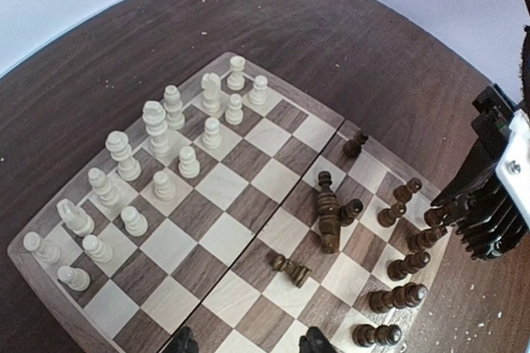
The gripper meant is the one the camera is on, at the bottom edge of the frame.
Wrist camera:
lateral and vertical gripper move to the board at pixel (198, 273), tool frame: 3.5cm to the left / 5.3cm down.
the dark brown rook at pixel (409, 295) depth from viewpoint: 16.1cm.
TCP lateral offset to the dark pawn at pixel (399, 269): 11.1cm to the right.
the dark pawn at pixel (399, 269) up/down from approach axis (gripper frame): 5.7cm down.
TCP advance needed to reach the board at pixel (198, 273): 9.5cm.
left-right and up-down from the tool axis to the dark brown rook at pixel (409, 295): 9.7cm to the right / 4.3cm down.
